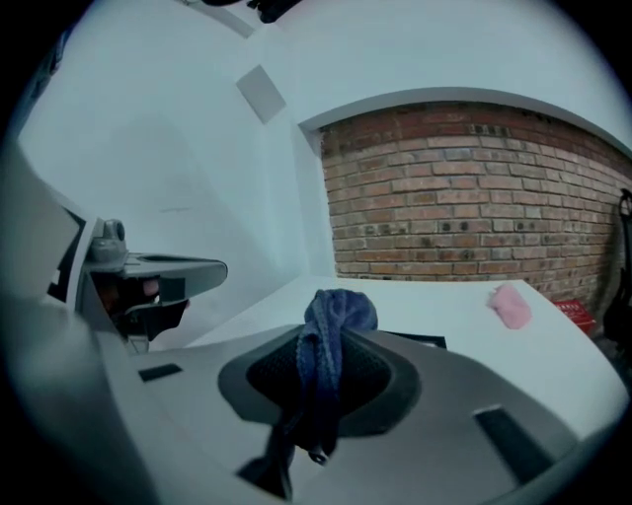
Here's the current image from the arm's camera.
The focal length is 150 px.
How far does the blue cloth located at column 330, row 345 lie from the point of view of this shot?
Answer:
The camera is 8.6 centimeters from the blue cloth located at column 330, row 345.
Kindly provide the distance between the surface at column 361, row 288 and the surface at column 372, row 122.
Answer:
I'd say 70.3 centimeters.
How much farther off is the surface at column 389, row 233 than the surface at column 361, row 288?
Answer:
It's 18.0 centimeters farther away.
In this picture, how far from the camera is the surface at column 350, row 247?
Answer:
Depth: 70.0 centimeters.
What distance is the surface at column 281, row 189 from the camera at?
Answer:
Its depth is about 56.0 centimeters.
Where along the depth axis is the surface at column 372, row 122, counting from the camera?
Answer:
Looks like 51.8 centimeters.
